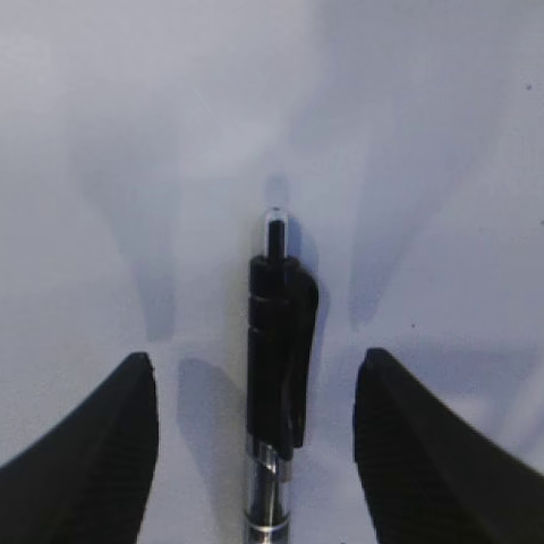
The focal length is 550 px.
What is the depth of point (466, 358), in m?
0.139
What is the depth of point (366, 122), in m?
0.124
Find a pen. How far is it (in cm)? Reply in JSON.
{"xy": [283, 291], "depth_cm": 12.3}
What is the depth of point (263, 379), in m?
0.127
